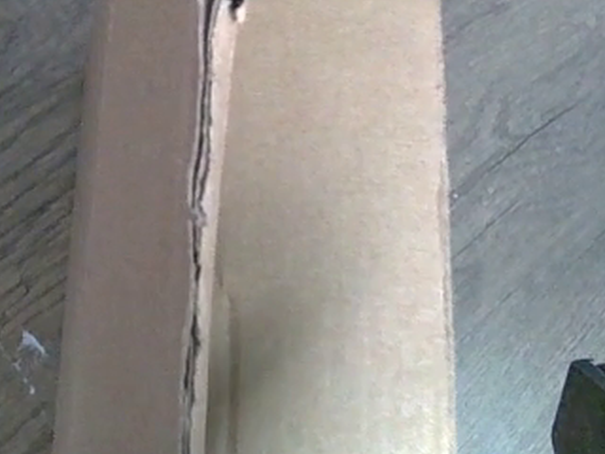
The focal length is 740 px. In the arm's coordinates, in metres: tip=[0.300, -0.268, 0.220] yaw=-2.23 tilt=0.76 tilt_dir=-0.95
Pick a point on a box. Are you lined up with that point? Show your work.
Box: at (256, 407)
Going straight down, the gripper lands at: (84, 377)
Error right in the image ≈ 0.012 m
Error up in the image ≈ -0.001 m
Image right, in the arm's axes = (cos(yaw), sin(yaw)) = (cos(-2.23), sin(-2.23)) = (-0.612, -0.790)
Image up, in the arm's axes = (-sin(yaw), cos(yaw)) = (0.790, -0.612)
Move = error right × image right + error up × image up = 0.012 × (-0.612, -0.790) + (-0.001) × (0.790, -0.612) = (-0.008, -0.009) m
Target = tip + move = (0.300, -0.268) + (-0.008, -0.009) = (0.292, -0.277) m
Length of the move = √((-0.008)² + (-0.009)²) = 0.012 m
Lined up (within 0.02 m)? 0.012 < 0.02, so yes
